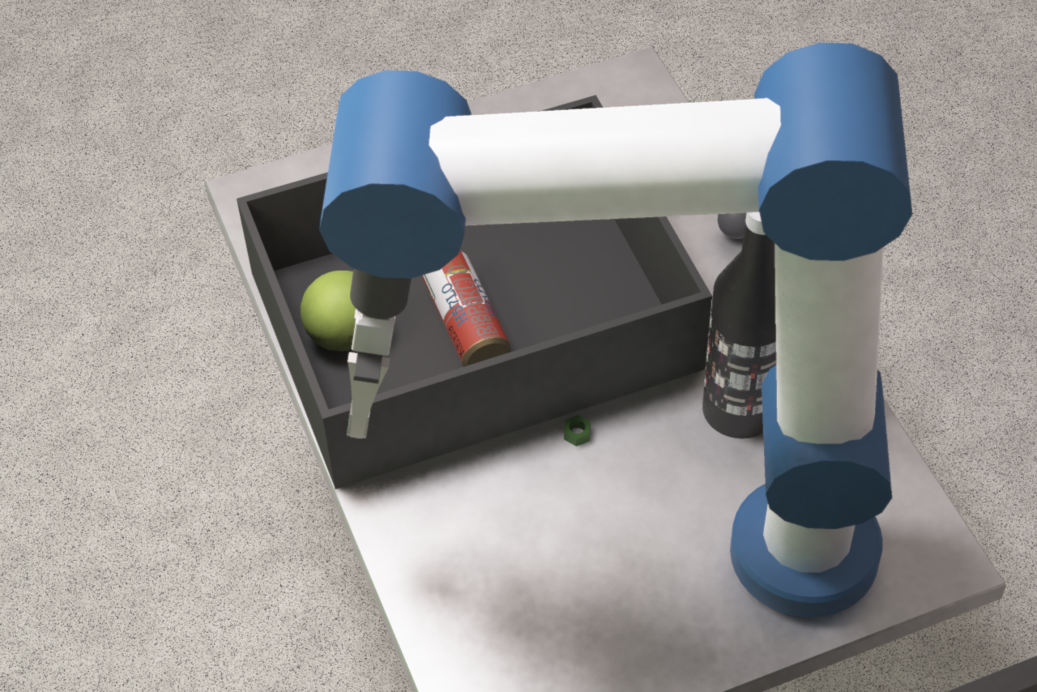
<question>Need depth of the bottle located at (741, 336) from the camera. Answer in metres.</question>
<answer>1.77</answer>
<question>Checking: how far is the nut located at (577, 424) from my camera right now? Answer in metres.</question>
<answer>1.90</answer>
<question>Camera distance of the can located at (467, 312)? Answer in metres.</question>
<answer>1.93</answer>
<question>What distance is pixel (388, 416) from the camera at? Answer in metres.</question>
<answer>1.81</answer>
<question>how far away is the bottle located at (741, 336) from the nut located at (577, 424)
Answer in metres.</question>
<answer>0.22</answer>
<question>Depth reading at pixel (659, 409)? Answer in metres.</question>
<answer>1.92</answer>
